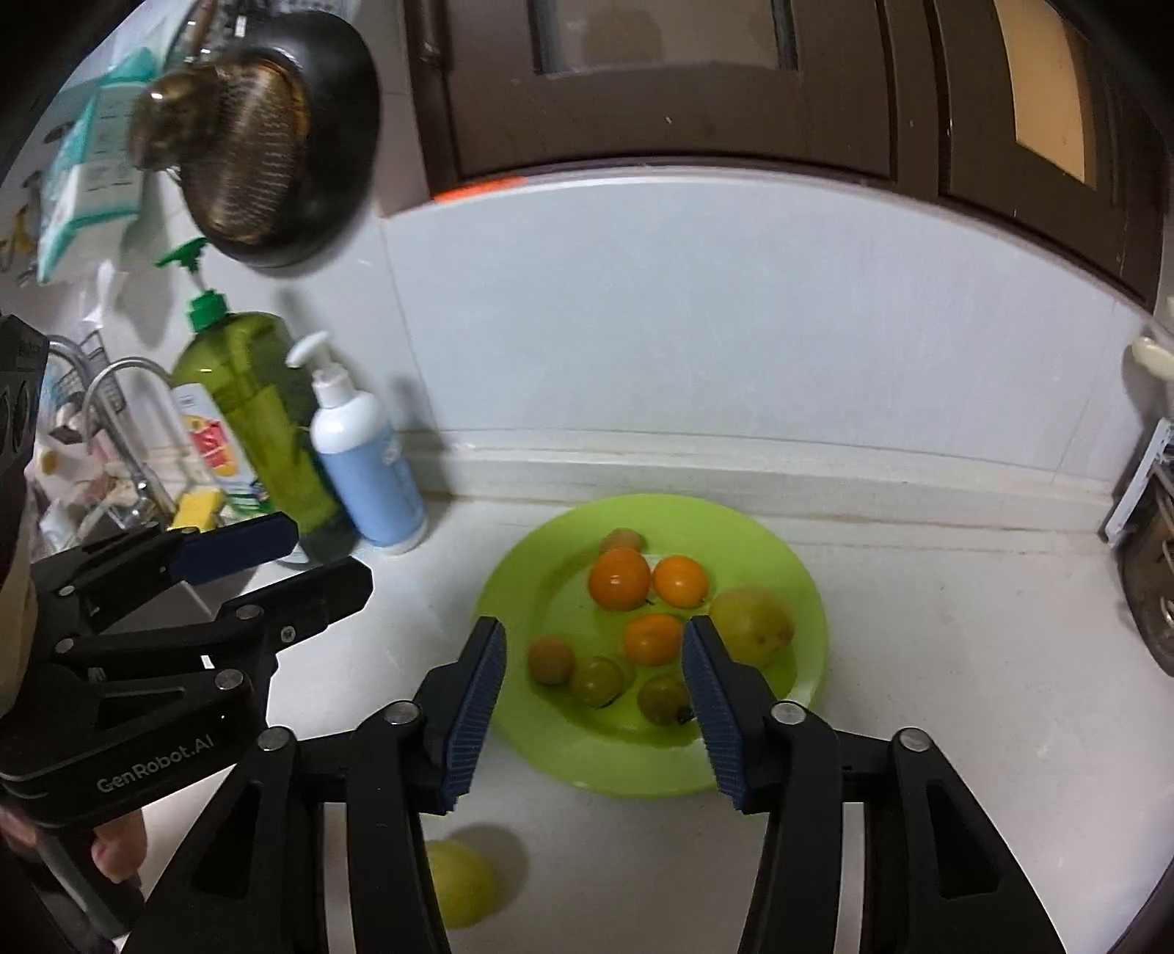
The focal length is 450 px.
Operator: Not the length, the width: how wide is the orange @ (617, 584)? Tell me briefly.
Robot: Maybe 1.5 in.
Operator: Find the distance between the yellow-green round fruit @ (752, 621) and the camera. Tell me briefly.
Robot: The depth is 8.8 in.
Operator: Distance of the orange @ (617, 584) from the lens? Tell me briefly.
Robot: 10.6 in from the camera.
